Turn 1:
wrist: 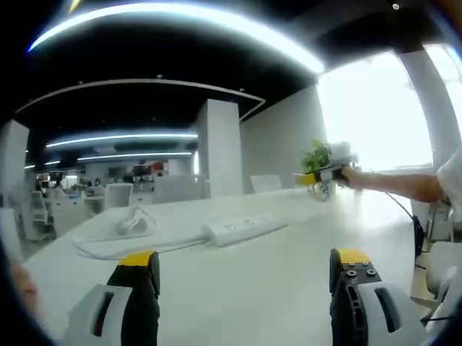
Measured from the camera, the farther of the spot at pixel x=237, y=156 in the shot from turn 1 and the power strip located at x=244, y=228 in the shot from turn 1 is the spot at pixel x=237, y=156 in the shot from turn 1.
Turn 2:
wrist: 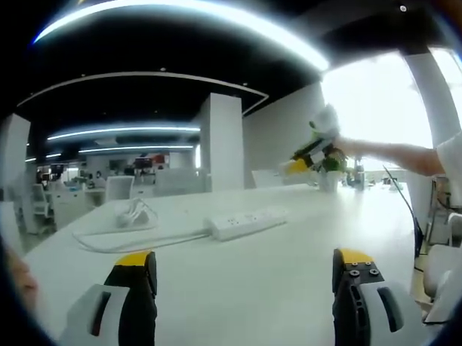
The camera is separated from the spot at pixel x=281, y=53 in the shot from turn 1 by 182 cm.
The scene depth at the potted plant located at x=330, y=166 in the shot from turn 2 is 84 cm.
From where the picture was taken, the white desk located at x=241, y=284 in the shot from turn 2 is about 15 cm away.
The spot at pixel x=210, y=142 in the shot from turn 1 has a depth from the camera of 291 cm.
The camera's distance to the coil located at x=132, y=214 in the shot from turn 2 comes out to 37 cm.
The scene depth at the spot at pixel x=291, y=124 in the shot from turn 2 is 281 cm.
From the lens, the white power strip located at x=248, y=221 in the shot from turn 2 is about 32 cm away.
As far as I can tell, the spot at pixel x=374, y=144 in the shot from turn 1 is 144 cm from the camera.
